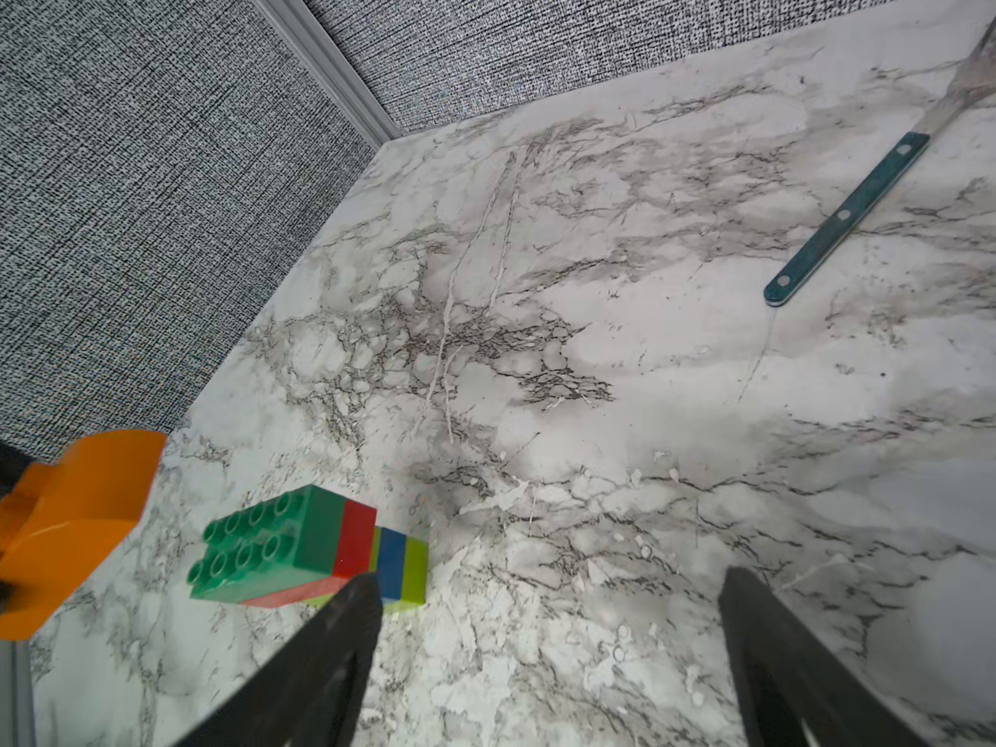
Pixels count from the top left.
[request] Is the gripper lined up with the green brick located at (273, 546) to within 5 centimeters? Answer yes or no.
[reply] No
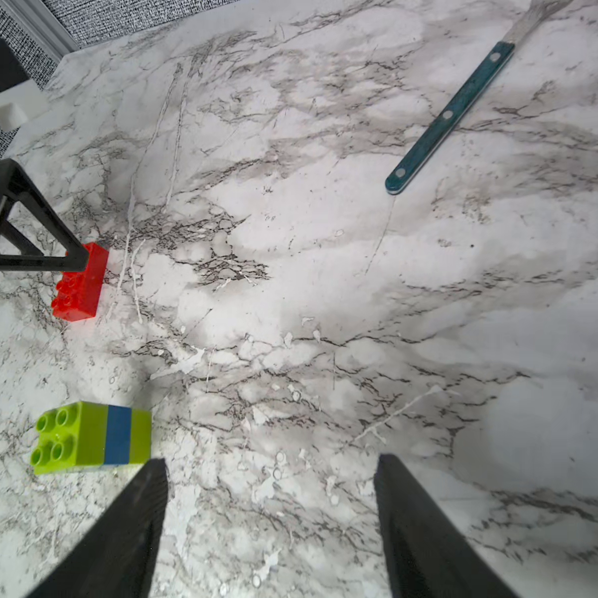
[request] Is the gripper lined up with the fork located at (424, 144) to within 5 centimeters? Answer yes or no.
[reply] No
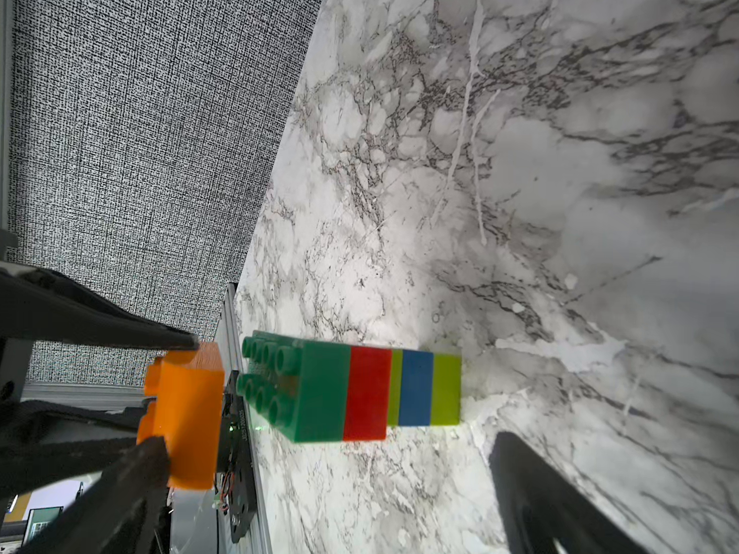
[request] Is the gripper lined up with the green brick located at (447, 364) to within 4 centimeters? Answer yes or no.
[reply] No
